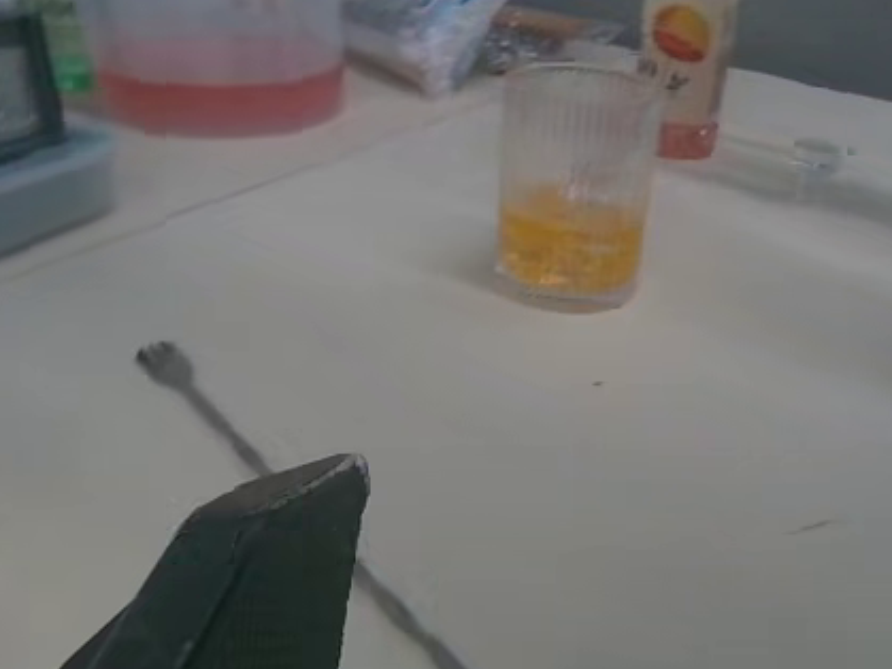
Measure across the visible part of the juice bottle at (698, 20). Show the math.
Real size ≈ 5.8 cm
Edge pixels: (643, 13), (734, 25)
Size in pixels = √((734 − 643)² + (25 − 13)²) = 92 px
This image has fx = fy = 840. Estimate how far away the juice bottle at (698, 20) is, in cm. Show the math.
Distance = focal length × real size / size in pixels = 840 × 5.8 / 92 = 53.0 cm
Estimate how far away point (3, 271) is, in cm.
36.6
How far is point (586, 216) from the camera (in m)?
0.355
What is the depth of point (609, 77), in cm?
38.4
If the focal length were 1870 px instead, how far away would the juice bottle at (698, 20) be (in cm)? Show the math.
Distance = focal length × real size / size in pixels = 1870 × 5.8 / 92 = 117.9 cm
